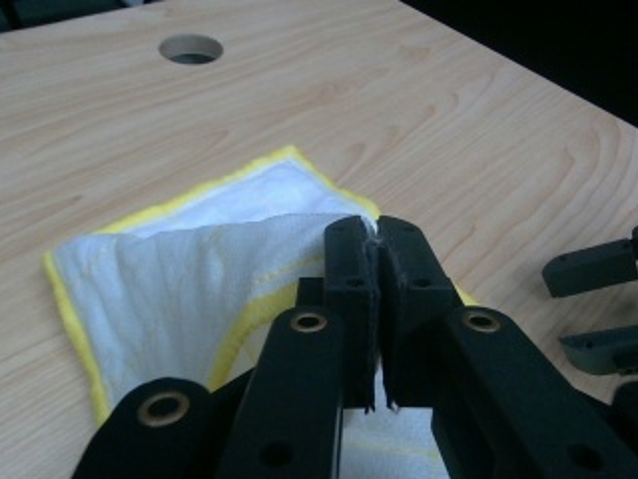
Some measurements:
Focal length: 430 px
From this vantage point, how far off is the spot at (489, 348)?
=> From the lens, the spot at (489, 348) is about 6 centimetres away.
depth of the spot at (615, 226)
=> The depth of the spot at (615, 226) is 28 centimetres.
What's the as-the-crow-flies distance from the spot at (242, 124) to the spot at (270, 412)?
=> A straight line from the spot at (242, 124) to the spot at (270, 412) would be 27 centimetres long.
